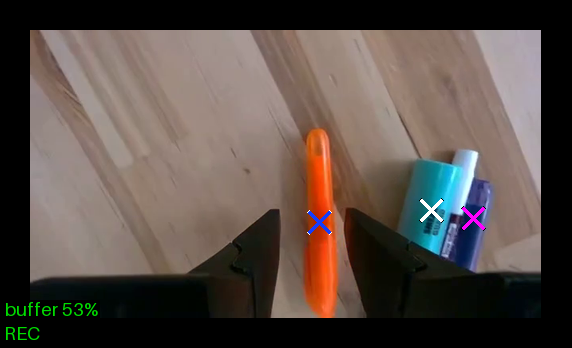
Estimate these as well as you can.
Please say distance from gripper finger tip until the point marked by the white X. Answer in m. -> approx 0.048 metres
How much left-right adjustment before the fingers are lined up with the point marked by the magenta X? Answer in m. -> Should be 0.071 metres right.
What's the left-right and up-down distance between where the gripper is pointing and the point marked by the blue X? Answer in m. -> 0.003 metres right and 0.006 metres down in the tool frame.
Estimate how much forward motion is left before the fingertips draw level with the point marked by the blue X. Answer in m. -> About 0.007 metres.
